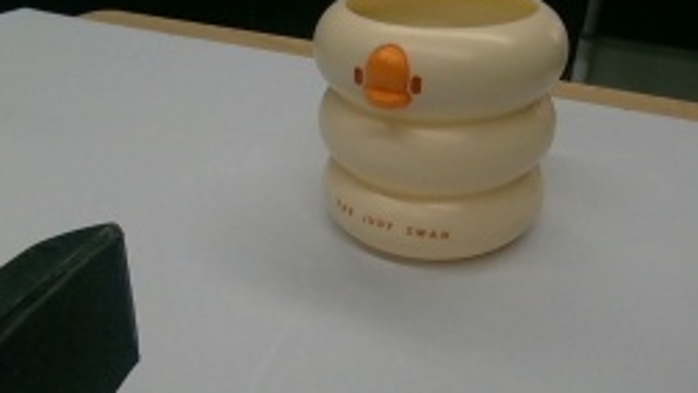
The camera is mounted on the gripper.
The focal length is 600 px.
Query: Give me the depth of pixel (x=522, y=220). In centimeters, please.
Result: Close to 25.3 centimeters.
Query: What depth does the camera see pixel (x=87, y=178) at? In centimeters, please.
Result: 33.5 centimeters, roughly.
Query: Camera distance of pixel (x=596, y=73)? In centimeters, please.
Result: About 162.2 centimeters.
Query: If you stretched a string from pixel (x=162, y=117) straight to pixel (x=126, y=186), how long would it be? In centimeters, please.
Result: 9.3 centimeters
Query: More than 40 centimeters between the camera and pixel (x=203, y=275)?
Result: no
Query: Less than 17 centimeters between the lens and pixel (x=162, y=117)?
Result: no
